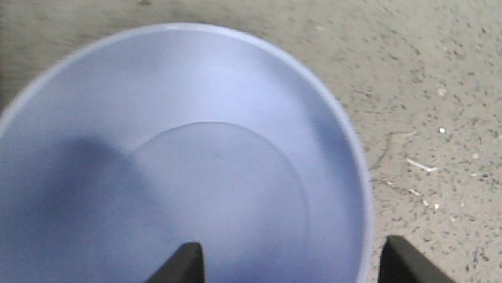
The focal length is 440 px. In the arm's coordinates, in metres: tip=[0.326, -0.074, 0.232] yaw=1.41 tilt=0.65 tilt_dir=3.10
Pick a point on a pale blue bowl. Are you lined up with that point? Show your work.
Pale blue bowl: pixel (174, 197)
Where the gripper would land if it went straight down: (314, 275)
Offset right in the image ≈ -0.069 m
Offset up in the image ≈ 0.040 m
Image right, in the arm's axes = (cos(yaw), sin(yaw)) = (cos(1.41), sin(1.41)) = (0.160, 0.987)
Image up, in the arm's axes = (-sin(yaw), cos(yaw)) = (-0.987, 0.160)
Move = offset right × image right + offset up × image up = -0.069 × (0.160, 0.987) + 0.040 × (-0.987, 0.160) = (-0.051, -0.062) m
New position = tip + move = (0.326, -0.074) + (-0.051, -0.062) = (0.275, -0.136) m
Distance to move = √((-0.051)² + (-0.062)²) = 0.080 m
Lined up (within 0.02 m)? 0.080 ≥ 0.02, so no
